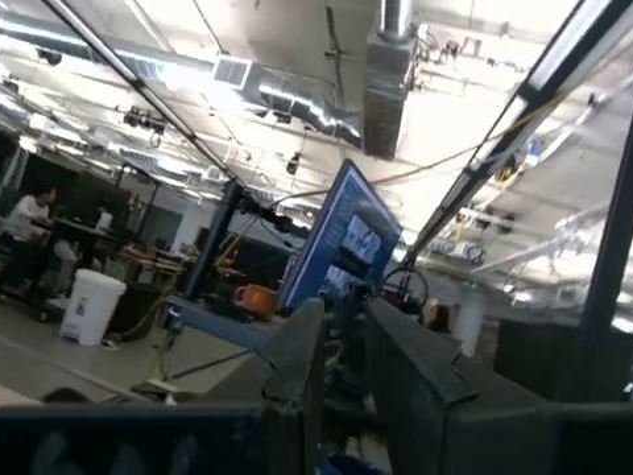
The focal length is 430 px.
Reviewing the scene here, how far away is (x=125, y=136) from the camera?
525.2 cm

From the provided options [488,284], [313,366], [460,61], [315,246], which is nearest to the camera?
[313,366]

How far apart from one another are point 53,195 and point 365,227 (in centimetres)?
433.7

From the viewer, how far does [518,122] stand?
239.1cm

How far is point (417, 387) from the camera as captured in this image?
0.071 metres

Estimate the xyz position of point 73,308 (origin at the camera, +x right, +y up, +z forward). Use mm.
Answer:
(-2230, -647, 3835)

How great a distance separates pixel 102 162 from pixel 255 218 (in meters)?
4.551

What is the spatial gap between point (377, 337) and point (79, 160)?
6.024 metres

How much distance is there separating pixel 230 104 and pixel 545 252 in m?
3.825

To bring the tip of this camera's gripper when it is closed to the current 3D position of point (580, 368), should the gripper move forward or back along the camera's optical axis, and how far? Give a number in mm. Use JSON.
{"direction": "forward", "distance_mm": 585}

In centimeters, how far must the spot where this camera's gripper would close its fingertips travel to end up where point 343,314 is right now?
53.5

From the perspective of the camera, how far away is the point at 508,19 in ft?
8.473

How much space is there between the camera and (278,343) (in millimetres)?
77

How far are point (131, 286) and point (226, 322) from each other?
342.6 centimetres

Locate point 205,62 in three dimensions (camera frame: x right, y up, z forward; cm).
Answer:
(-97.8, 153.2, 372.6)

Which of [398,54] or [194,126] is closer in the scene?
[398,54]

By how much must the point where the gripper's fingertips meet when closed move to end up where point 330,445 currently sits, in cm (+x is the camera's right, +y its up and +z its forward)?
(1.6, -33.9, 62.4)

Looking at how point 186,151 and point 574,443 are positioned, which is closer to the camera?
point 574,443

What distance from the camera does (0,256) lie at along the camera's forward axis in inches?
177.19

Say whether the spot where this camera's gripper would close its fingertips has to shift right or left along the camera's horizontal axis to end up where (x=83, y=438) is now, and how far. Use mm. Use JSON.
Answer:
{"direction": "left", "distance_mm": 27}

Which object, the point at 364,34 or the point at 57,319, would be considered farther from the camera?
the point at 57,319

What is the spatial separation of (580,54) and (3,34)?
498.9 centimetres

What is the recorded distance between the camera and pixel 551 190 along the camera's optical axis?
13.556 ft

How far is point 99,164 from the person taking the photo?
526.4 cm

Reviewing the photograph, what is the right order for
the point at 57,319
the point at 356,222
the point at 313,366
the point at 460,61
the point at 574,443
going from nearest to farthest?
the point at 574,443 → the point at 313,366 → the point at 356,222 → the point at 460,61 → the point at 57,319

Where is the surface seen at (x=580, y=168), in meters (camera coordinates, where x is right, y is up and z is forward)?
(2.249, 0.589, 3.663)

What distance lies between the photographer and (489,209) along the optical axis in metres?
4.809
